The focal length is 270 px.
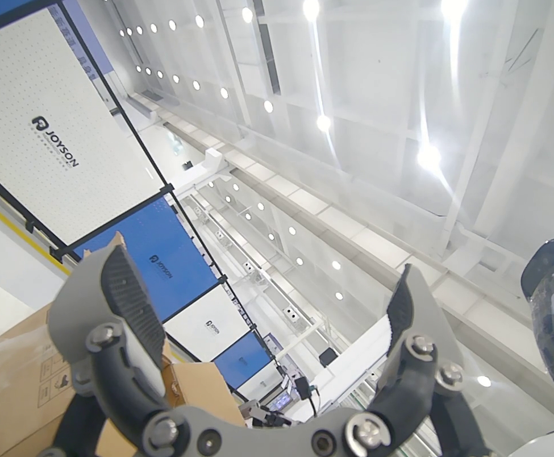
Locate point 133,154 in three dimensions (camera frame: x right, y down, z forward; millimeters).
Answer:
(-1214, -632, 2277)

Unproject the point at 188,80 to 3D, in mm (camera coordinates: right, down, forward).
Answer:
(-2585, -4318, 8047)

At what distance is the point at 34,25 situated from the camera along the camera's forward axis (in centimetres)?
158.2

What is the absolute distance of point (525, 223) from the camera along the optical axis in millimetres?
3804

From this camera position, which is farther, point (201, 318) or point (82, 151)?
point (201, 318)

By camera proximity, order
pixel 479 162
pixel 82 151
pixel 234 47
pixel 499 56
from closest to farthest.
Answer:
pixel 82 151 < pixel 499 56 < pixel 479 162 < pixel 234 47

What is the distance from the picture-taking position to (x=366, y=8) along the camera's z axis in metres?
3.760

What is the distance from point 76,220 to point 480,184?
509.4cm

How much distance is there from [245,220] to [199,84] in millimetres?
4022

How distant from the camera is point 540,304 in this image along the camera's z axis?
39.7 cm

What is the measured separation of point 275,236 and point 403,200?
391.8 centimetres

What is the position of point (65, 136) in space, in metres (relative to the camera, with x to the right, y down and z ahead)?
(-1.564, -0.690, 1.947)

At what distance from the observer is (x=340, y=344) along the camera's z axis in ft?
22.470

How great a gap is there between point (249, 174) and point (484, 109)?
550.9 cm

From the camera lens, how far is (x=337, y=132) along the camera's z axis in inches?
214.35

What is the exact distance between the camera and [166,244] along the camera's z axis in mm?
2871

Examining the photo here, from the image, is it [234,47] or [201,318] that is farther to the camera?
[234,47]

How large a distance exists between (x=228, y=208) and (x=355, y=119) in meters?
4.794

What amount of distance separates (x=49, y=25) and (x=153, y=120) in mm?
8036

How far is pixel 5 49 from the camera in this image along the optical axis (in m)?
1.549

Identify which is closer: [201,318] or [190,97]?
[201,318]

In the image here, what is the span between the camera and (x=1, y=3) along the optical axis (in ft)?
4.718

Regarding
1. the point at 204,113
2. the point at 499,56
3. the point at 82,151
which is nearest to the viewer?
the point at 82,151
